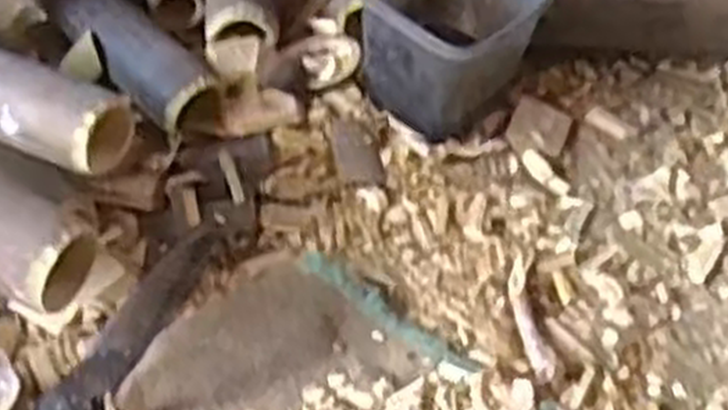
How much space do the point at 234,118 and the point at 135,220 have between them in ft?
0.38

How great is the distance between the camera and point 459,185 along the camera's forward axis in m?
0.83

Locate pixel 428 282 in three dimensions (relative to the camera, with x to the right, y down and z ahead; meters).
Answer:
(0.046, 0.055, 0.783)

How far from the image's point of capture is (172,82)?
2.756ft

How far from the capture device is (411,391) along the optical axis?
0.72 metres

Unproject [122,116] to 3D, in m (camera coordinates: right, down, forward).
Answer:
(-0.161, -0.059, 0.715)

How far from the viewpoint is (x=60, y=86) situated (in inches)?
27.91

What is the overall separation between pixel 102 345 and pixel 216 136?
19.9cm

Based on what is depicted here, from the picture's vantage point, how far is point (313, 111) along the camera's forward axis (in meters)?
0.86

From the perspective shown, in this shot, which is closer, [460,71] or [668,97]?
[460,71]

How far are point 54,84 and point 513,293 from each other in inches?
13.67

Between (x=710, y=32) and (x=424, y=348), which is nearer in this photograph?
(x=424, y=348)

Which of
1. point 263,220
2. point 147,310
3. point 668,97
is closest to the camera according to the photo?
point 147,310

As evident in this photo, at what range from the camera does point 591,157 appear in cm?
86.0

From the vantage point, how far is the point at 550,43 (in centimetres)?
90.4

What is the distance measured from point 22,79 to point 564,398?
1.355 ft

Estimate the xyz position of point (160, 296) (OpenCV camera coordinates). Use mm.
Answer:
(-141, 64, 747)

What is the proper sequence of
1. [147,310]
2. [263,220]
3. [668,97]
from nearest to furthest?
[147,310]
[263,220]
[668,97]

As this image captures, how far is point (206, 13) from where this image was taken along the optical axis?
0.90 meters

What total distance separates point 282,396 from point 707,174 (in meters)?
0.37

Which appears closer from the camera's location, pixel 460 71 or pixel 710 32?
pixel 460 71

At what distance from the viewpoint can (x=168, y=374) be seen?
71.4 centimetres

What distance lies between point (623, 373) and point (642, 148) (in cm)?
20.3
